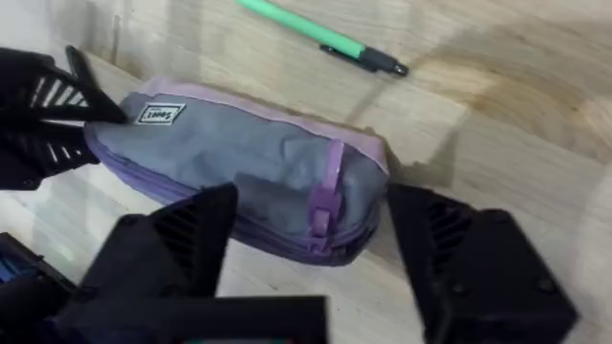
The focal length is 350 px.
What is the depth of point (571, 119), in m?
0.208
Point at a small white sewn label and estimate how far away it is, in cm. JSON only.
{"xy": [160, 114], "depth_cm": 24.8}
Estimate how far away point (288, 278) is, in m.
0.312
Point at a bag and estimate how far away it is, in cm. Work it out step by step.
Pixel: (203, 139)
Edges: (87, 125), (378, 211)
Size in pixels = √((378 - 87)² + (211 - 125)²) = 303 px
Physical size ≈ 20.5 cm
Distance = focal length · physical size / size in pixels = 350 · 20.5 / 303 = 23.7 cm
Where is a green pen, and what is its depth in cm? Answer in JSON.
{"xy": [345, 48], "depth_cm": 24.1}
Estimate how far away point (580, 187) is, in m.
0.213
